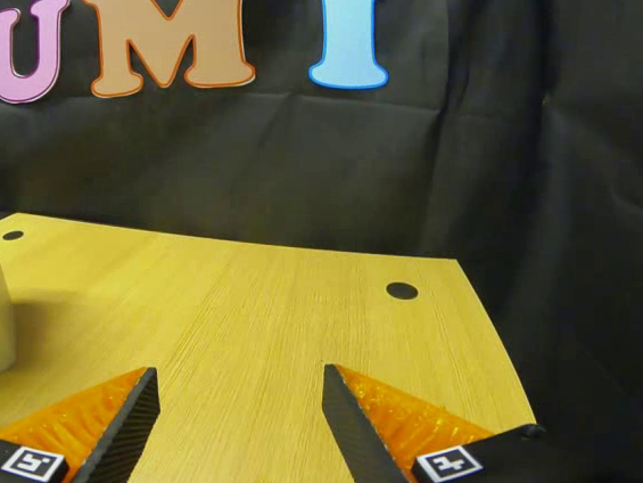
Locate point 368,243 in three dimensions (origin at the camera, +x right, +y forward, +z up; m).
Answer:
(0.102, 0.808, -0.003)

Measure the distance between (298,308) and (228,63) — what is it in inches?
21.68

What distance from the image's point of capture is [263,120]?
2.334 ft

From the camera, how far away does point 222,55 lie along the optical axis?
0.656 meters

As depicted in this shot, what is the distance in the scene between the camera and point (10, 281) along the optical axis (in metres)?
0.472

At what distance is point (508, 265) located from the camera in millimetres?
838

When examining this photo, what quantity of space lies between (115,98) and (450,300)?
0.796m

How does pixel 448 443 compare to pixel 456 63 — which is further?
pixel 456 63

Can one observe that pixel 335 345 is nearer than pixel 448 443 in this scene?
No

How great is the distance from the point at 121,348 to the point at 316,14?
74.2 cm

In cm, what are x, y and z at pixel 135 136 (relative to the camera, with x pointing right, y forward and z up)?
(-39.2, 71.7, 26.5)

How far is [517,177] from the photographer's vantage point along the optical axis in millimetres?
758

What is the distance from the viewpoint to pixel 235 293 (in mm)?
539

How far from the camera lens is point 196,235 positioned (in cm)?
80.6

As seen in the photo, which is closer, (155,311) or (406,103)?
(155,311)

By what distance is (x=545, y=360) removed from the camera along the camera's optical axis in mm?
715

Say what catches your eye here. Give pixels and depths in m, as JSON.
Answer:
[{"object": "tabletop", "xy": [260, 330], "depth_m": 0.458}]

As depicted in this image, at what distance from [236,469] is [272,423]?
0.068 meters
